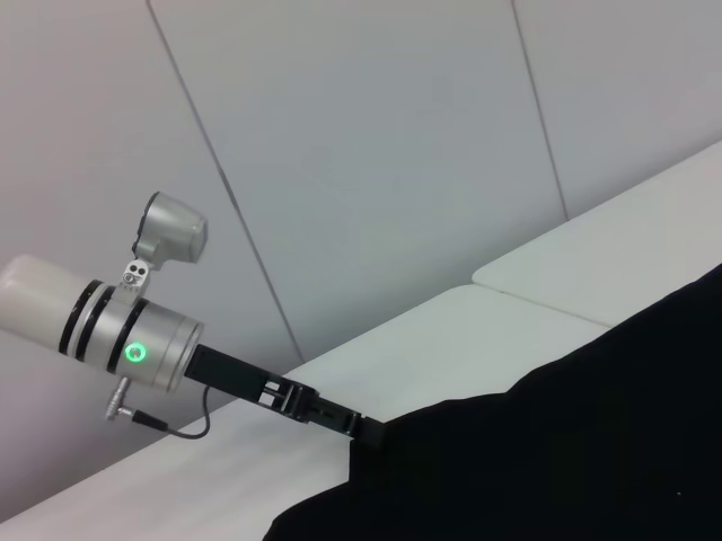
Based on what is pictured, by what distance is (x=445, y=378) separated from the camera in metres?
0.613

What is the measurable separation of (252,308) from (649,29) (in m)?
0.603

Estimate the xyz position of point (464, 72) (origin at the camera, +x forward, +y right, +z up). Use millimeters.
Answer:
(802, 113, 233)

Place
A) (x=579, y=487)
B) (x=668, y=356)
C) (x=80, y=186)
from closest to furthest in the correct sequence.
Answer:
1. (x=579, y=487)
2. (x=668, y=356)
3. (x=80, y=186)

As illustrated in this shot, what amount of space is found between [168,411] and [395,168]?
1.250 ft

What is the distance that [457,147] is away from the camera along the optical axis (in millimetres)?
823

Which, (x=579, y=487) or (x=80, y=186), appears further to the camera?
(x=80, y=186)

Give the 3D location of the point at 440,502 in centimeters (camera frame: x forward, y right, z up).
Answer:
(45.4, 4.8, -15.2)

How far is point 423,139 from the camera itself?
0.807 meters

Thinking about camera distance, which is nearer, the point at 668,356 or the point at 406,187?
the point at 668,356

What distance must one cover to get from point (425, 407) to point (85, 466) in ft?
1.361

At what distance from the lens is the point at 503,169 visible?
85.2cm

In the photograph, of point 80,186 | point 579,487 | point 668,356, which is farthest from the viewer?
point 80,186

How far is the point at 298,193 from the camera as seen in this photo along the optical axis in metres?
0.777

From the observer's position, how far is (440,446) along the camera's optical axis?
20.09 inches

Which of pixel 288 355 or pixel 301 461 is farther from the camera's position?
pixel 288 355

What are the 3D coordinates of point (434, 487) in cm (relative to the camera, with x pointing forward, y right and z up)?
(46.9, 4.6, -14.7)

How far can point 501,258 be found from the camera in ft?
2.718

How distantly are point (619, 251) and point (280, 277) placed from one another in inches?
14.81

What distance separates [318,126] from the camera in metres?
0.764

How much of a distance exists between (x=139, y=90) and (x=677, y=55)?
667 mm

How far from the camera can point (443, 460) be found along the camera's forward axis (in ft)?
1.619

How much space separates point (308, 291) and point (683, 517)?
0.510m
